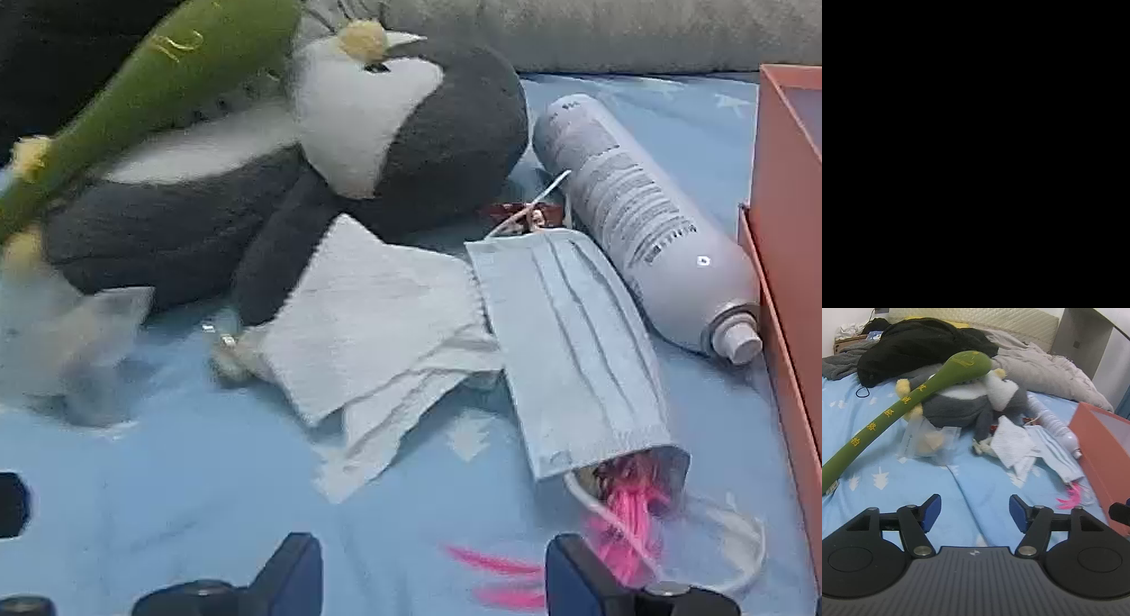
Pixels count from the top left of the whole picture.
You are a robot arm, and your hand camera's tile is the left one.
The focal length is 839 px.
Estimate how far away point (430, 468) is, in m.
0.361
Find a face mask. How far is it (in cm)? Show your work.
Pixel: (572, 345)
Edges: (510, 386), (651, 345)
Apparent span = sqrt((651 - 510)^2 + (386 - 345)^2) = 147 px
Physical span ≈ 6.5 cm
Distance from the camera = focal length * physical span / apparent span = 839 * 6.5 / 147 = 37.1 cm
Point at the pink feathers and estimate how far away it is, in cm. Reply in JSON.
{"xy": [627, 508], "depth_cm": 31.1}
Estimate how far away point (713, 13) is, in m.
0.623
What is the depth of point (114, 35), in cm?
62.6
